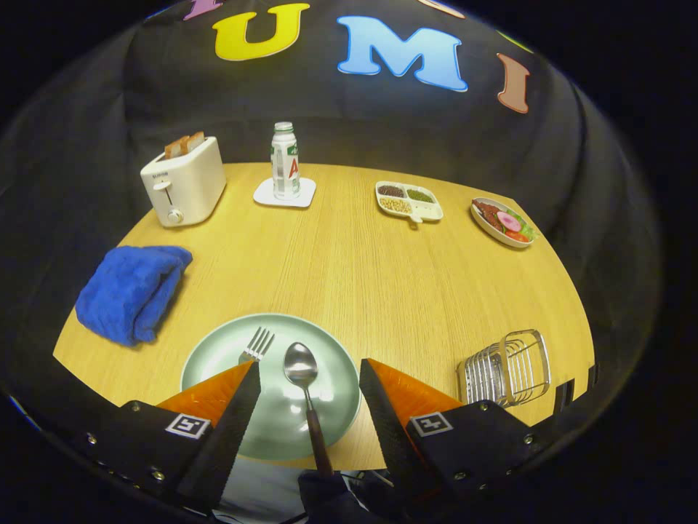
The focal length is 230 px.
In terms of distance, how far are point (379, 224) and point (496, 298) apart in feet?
0.830

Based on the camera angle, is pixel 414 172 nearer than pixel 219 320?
No

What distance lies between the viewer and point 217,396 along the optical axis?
76 millimetres

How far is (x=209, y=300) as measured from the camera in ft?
0.852

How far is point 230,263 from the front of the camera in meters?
0.309

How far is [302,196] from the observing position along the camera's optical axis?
446 millimetres

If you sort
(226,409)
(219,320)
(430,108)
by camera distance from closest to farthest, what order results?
(226,409)
(219,320)
(430,108)

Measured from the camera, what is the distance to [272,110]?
0.469 m

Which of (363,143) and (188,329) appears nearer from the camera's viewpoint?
(188,329)

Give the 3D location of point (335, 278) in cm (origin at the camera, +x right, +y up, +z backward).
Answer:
(-1.8, -2.5, -31.3)

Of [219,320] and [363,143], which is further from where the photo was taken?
[363,143]

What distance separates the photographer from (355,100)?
0.465 metres

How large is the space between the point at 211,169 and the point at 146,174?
138 mm

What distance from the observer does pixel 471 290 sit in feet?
1.072

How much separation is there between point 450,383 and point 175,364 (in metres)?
0.319

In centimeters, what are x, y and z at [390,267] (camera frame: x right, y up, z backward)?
(6.1, -0.9, -34.1)

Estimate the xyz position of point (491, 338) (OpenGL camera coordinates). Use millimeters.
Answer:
(205, -118, -266)

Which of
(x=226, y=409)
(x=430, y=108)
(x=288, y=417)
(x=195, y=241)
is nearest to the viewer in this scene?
(x=226, y=409)

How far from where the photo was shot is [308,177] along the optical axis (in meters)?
0.531

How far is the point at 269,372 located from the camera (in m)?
0.204

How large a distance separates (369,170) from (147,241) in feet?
1.887

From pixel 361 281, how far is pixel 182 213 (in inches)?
13.16

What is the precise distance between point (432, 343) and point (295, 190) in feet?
1.249
